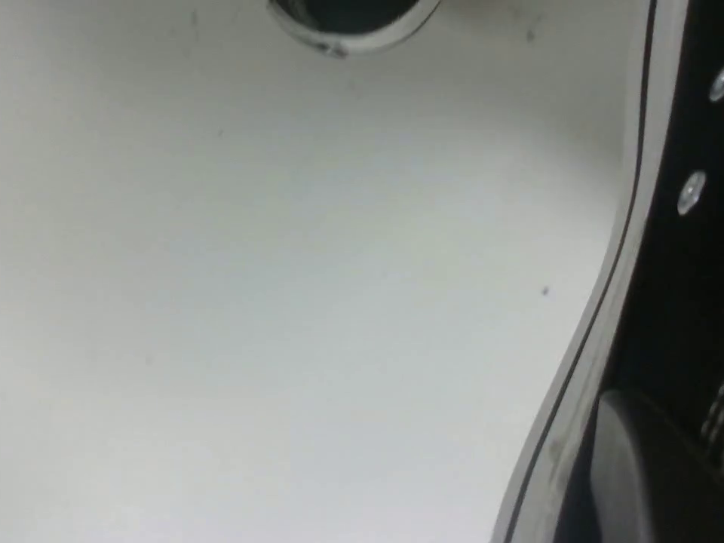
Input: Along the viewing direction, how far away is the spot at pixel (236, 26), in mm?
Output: Looks like 350 mm.
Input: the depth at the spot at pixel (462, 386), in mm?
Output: Somewhere near 325 mm.
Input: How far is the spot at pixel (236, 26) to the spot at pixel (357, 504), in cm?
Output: 24.6 cm or so.
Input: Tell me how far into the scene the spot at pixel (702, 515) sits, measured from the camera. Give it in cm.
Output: It's 8.1 cm away.
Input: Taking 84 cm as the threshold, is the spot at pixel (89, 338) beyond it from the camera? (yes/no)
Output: no
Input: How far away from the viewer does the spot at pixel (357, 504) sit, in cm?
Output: That's 33.4 cm.
